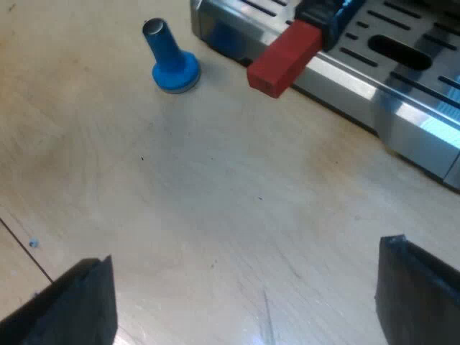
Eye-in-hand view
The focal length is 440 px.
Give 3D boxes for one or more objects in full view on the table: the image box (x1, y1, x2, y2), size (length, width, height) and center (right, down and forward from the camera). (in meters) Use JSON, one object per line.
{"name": "blue coffee tamper", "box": [142, 18, 201, 93], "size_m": [0.048, 0.038, 0.070], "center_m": [-0.060, -0.114, 0.448]}

